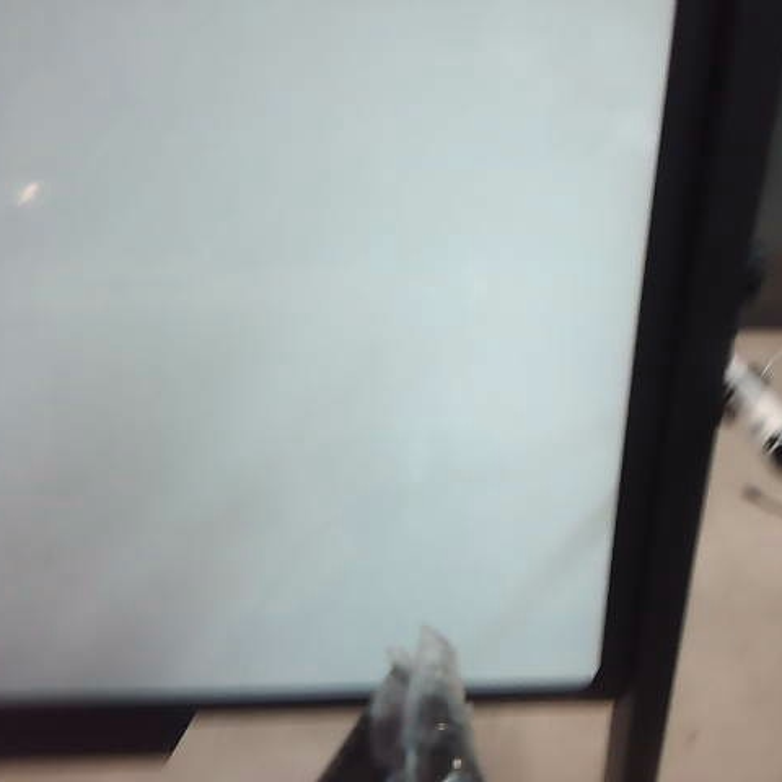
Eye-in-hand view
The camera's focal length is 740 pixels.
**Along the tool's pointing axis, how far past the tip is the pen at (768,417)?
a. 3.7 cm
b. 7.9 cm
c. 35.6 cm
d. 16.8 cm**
d.

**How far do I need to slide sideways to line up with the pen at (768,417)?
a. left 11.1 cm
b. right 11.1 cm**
b.

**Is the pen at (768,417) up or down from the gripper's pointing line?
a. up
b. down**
b.

